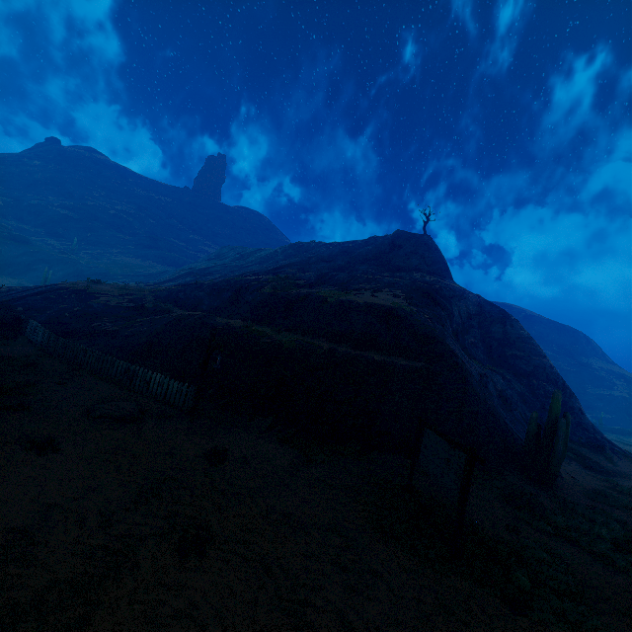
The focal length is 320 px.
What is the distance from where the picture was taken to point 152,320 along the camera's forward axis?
72.3 ft

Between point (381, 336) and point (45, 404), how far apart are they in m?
14.2

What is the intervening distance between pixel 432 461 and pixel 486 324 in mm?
26662

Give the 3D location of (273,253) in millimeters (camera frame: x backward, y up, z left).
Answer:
(-57250, 11361, 7782)

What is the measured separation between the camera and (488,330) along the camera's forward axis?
3103 cm

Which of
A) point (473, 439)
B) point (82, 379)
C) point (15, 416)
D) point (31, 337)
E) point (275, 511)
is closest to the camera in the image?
point (275, 511)

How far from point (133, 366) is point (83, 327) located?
526 inches

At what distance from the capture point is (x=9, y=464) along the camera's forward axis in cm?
622

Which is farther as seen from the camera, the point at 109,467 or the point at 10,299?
the point at 10,299

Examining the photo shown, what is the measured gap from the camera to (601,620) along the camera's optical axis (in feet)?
18.9

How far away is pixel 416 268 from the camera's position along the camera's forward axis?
3566cm

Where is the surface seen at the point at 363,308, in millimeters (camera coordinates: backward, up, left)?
(-18797, 441, -2849)

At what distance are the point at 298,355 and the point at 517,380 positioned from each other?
2244 centimetres

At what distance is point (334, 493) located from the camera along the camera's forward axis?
27.5 feet

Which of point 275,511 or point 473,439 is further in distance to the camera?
point 473,439

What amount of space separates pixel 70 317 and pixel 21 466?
2143 cm

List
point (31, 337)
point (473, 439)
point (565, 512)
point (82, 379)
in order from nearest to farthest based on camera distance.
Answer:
point (565, 512) → point (82, 379) → point (473, 439) → point (31, 337)

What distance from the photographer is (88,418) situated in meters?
9.33

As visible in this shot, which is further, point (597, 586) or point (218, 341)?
point (218, 341)

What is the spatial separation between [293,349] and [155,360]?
739 centimetres

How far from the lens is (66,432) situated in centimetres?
819

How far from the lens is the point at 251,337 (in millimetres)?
15773

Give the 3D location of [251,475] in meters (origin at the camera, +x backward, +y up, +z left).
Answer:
(-8.20, -4.14, 1.68)
